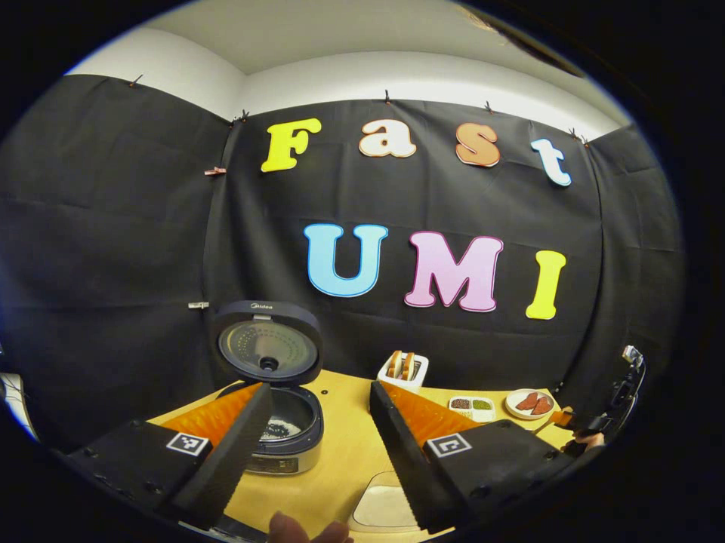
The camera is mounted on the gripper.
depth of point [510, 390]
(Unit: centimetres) 78.6 centimetres
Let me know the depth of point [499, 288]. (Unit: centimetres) 80.1 centimetres
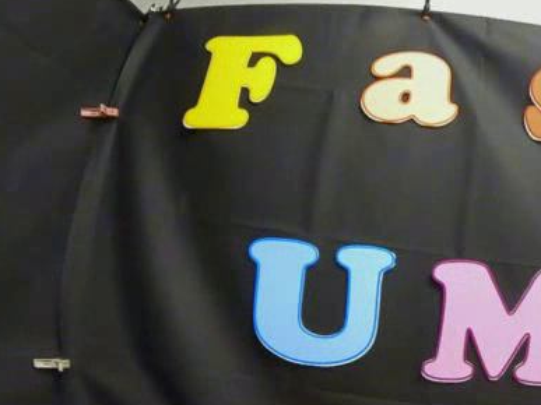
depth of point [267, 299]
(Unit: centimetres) 100.2 centimetres
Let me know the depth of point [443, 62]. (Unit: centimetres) 101.3 centimetres
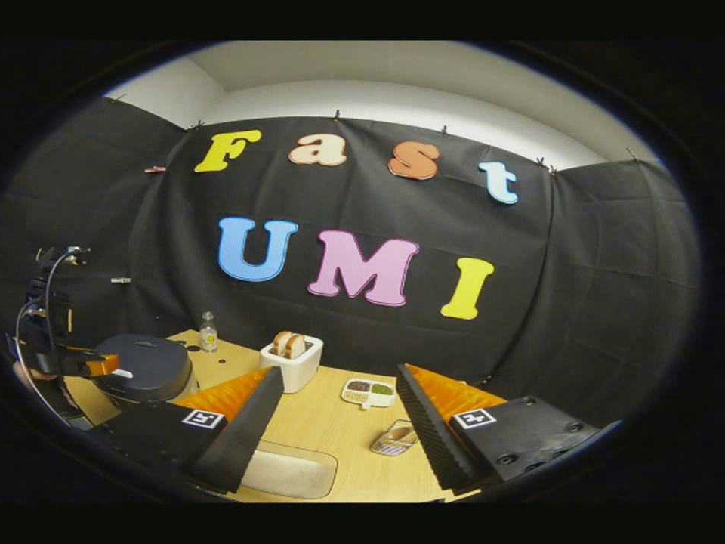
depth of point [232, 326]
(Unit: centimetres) 91.5 centimetres
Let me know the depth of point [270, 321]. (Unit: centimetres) 89.7 centimetres
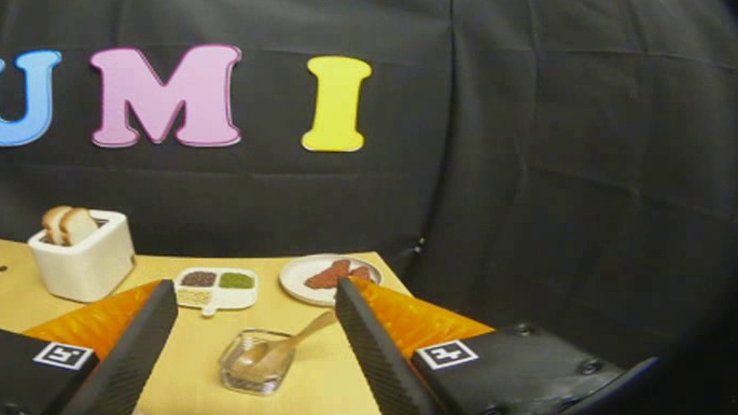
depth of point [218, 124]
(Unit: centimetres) 71.8 centimetres
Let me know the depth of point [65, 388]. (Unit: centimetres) 4.5 centimetres
